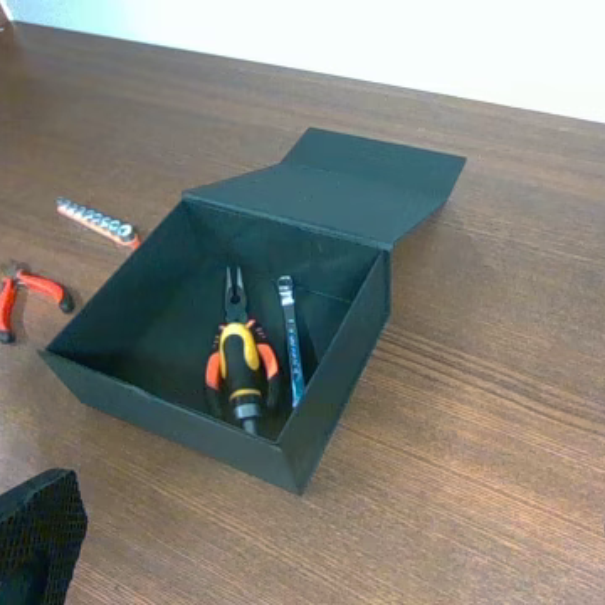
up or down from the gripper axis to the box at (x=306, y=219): down
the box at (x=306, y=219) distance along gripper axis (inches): 15
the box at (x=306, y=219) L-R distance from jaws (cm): left 3
